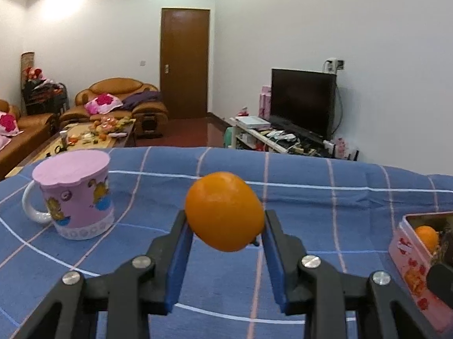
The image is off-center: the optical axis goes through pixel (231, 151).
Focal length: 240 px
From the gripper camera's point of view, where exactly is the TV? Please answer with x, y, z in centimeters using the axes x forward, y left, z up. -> (166.9, -57.2, 44.4)
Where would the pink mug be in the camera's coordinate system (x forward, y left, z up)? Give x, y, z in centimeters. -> (20.4, 15.3, -2.5)
